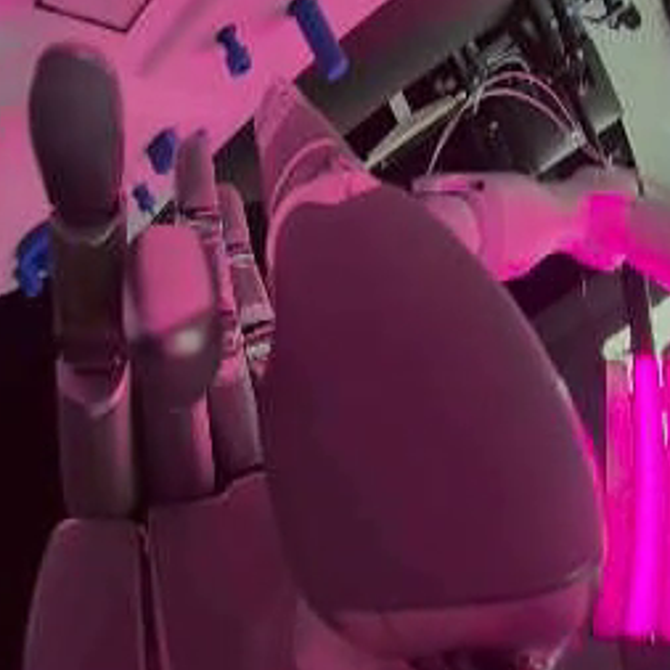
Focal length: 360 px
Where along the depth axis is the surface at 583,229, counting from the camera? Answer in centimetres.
Roughly 43.0cm from the viewpoint.

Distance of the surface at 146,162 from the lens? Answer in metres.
About 0.224m.

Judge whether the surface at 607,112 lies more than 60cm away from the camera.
yes

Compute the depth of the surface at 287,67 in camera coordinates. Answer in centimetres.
It's about 24.2cm away.

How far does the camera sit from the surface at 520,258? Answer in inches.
About 16.3in from the camera.

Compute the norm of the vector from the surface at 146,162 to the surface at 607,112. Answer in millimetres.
roughly 1583mm

